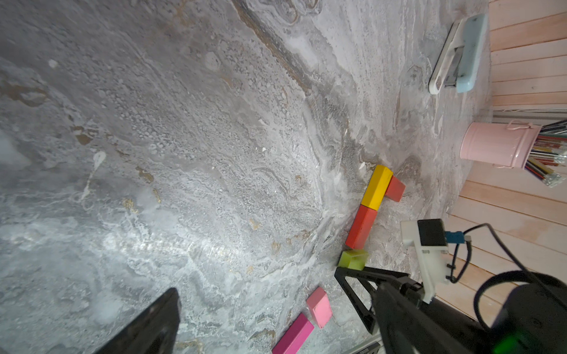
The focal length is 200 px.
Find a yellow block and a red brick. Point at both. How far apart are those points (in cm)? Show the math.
Yellow block: pixel (382, 175), depth ≈ 28.1 cm
Red brick: pixel (365, 218), depth ≈ 28.4 cm
Gap across the image ≈ 6.2 cm
Depth gap = 28.4 − 28.1 = 0.3 cm
Total distance = √(gap across the image² + depth gap²) = √(6.2² + 0.3²) = 6.2 cm
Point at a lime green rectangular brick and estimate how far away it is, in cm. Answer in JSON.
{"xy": [353, 257], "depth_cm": 28.5}
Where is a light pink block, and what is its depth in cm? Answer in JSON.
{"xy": [317, 301], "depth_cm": 27.0}
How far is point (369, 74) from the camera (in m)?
0.225
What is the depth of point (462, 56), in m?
0.287
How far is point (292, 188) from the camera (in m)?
0.203
